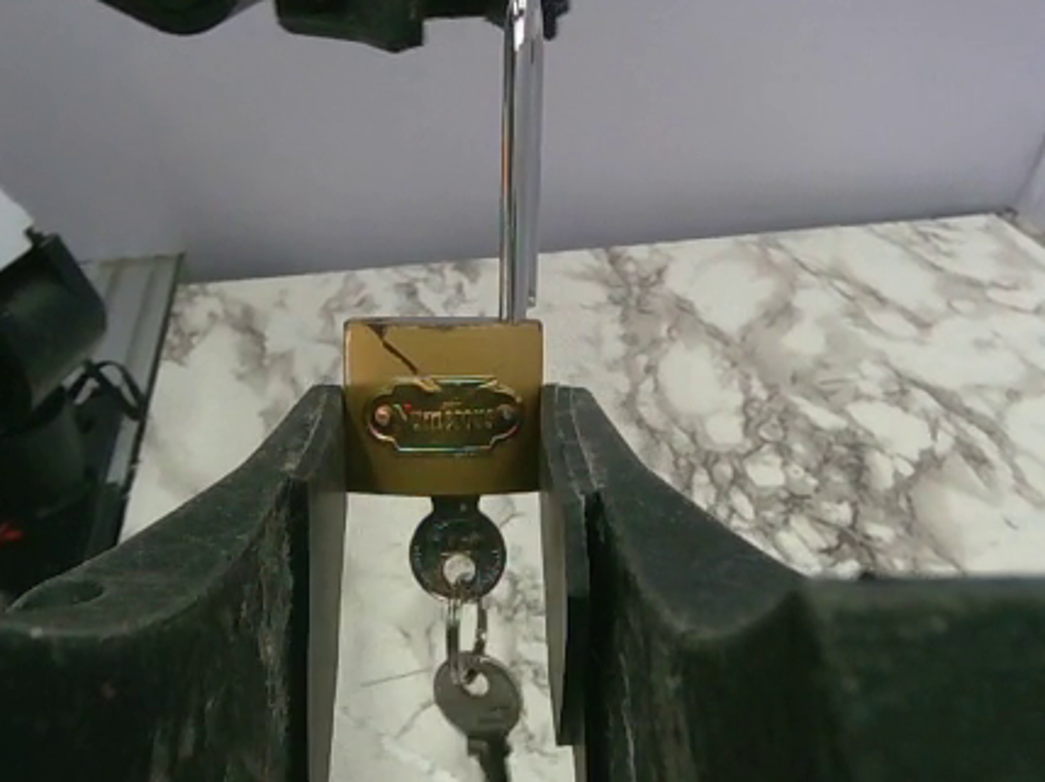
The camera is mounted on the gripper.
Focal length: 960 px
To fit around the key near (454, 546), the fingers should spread 15mm.
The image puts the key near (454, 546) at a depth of 150mm.
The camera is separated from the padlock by 141mm.
